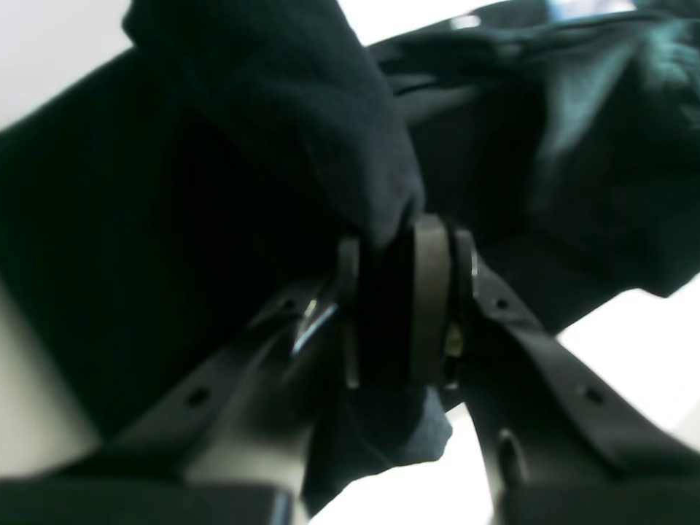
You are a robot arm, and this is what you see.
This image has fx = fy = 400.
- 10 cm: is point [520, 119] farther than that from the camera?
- yep
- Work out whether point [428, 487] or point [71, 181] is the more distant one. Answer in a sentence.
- From the camera's viewpoint, the farther of point [428, 487] and point [71, 181] is point [428, 487].
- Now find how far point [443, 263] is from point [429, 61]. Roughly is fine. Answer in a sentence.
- The estimated distance from point [443, 263] to point [429, 61] is 13 cm.
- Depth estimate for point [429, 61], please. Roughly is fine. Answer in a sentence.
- The camera's distance to point [429, 61] comes out to 18 cm.
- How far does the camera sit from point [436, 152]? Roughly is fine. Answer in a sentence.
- From the viewpoint of this photo, point [436, 152] is 18 cm away.
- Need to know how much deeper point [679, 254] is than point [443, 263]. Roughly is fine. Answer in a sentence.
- The camera's distance to point [679, 254] is greater than its distance to point [443, 263] by 10 cm.
